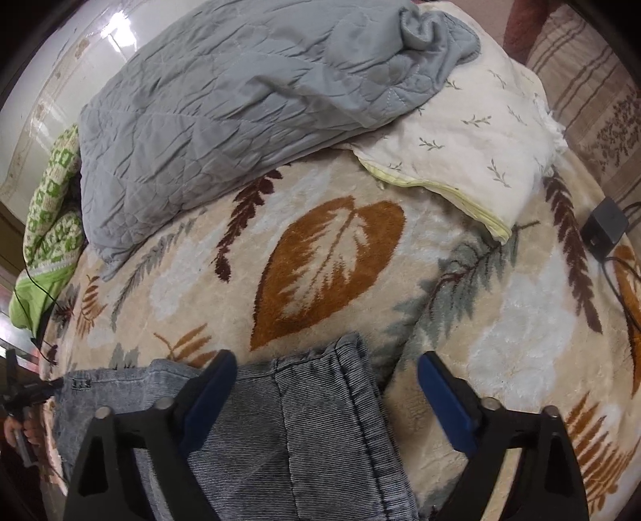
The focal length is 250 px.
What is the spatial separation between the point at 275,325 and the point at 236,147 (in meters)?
0.18

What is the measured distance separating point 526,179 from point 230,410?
0.28 meters

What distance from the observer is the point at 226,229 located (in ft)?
0.81

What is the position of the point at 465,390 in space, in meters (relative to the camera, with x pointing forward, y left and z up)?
(0.074, -0.052, -0.040)

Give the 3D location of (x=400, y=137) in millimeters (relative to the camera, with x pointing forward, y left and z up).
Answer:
(201, -73, 140)

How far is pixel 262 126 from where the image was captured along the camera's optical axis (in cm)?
19.6

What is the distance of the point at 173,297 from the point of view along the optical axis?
233mm

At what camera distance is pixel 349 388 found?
0.13 metres

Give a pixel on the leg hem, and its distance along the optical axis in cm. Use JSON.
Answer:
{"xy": [320, 360], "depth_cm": 14.9}

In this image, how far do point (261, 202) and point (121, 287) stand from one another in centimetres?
29.1

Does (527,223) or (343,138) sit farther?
(343,138)

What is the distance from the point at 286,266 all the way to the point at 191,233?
16.1 centimetres

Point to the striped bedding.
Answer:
(592, 100)

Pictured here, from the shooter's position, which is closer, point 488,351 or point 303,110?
point 488,351

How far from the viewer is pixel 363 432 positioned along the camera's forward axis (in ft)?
0.38

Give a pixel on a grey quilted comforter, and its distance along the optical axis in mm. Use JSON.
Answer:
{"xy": [224, 116], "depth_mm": 183}

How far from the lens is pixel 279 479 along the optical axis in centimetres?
11.3

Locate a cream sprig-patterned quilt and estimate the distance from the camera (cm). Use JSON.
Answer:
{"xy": [473, 152], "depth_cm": 14.3}

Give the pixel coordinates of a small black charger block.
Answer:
[604,226]

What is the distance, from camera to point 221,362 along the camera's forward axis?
9.3 cm

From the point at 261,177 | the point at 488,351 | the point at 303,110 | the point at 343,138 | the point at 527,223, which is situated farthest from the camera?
the point at 261,177

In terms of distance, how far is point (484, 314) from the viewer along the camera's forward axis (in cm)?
14.0
